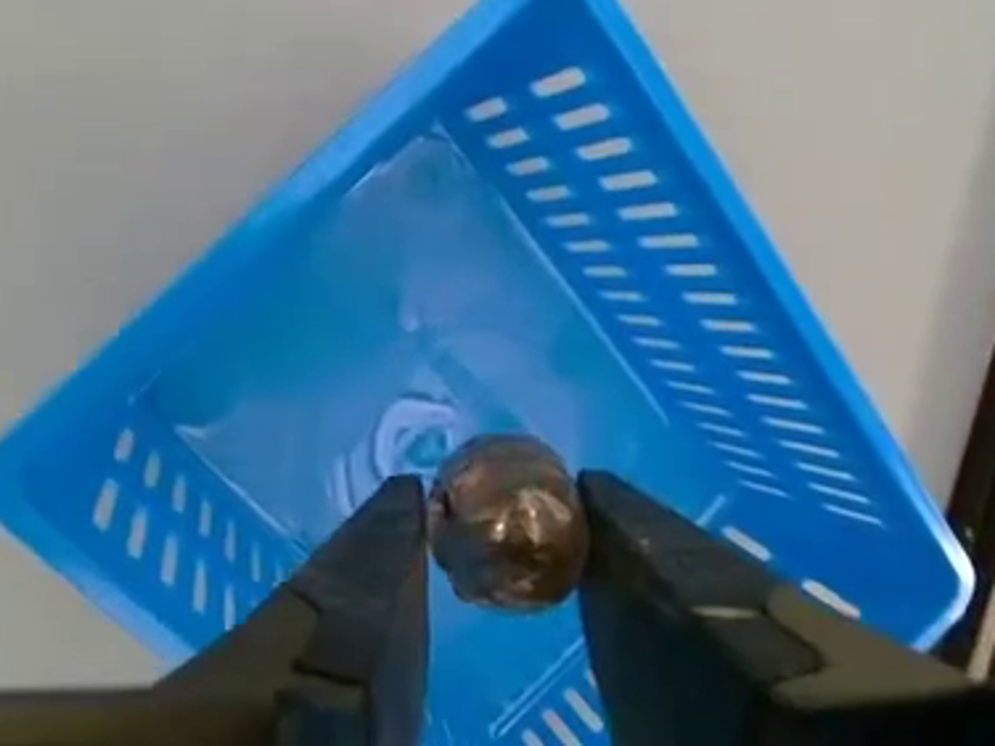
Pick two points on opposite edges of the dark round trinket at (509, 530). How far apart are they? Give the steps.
Actual size: about 2.1 cm
Endpoints: (509, 435), (509, 609)
Size in the image = 609 - 435 = 174 px
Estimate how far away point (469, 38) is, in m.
0.119
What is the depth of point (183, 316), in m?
0.114
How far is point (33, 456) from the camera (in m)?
0.113
